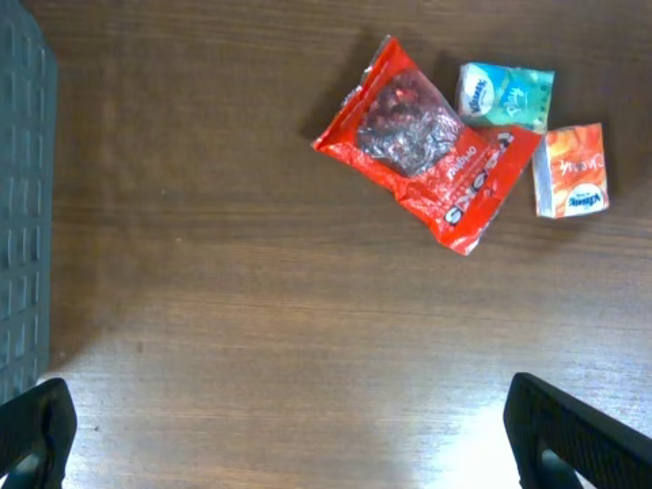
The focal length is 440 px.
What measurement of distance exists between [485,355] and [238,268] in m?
0.247

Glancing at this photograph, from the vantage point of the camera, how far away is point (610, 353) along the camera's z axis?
0.436 meters

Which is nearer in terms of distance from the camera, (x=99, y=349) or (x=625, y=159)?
(x=99, y=349)

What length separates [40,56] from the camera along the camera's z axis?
34.3cm

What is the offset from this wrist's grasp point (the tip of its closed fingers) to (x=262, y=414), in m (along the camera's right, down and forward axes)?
(-0.053, 0.128, 0.319)

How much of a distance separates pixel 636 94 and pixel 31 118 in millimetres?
525

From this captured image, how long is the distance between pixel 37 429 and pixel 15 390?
1.073ft

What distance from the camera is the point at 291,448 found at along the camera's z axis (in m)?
0.419

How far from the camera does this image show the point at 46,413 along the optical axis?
8.4cm

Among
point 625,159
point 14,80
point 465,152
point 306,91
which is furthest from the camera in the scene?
point 625,159

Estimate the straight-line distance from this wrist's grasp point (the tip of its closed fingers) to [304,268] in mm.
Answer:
314

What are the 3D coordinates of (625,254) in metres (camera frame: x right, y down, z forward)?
(0.280, 0.010, 0.431)

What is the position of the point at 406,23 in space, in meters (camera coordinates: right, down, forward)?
(0.072, -0.198, 0.400)

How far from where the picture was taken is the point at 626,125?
1.385ft

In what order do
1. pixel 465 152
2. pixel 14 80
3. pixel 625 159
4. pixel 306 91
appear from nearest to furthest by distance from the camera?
pixel 14 80, pixel 465 152, pixel 306 91, pixel 625 159

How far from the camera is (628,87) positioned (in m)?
0.420

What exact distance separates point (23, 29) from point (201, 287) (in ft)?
0.806

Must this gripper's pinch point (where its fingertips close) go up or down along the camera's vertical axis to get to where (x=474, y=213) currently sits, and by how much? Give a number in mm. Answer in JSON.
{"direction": "up", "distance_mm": 60}

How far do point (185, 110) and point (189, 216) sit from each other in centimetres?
9.6

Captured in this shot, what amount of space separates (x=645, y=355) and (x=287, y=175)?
0.381 m

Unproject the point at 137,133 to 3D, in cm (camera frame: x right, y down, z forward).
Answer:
(-17.1, -10.0, 38.8)

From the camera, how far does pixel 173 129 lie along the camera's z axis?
0.390 m

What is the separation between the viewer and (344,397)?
419mm

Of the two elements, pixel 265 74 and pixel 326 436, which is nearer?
pixel 265 74

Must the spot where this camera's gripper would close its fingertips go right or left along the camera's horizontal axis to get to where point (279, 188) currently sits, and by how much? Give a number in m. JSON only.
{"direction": "left", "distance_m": 0.036}

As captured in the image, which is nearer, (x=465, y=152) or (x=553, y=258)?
(x=465, y=152)

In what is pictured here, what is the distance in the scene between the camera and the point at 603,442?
7.1cm
